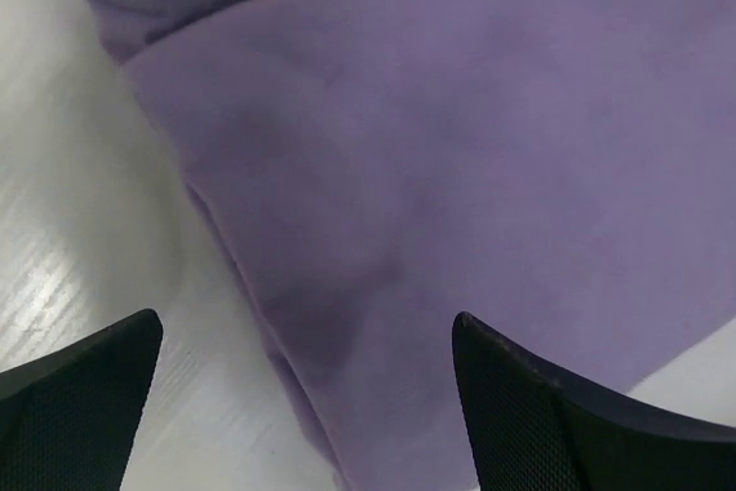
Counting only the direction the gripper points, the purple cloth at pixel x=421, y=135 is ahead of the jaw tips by 52 mm.
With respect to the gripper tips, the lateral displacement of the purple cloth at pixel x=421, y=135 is 37 mm to the right.
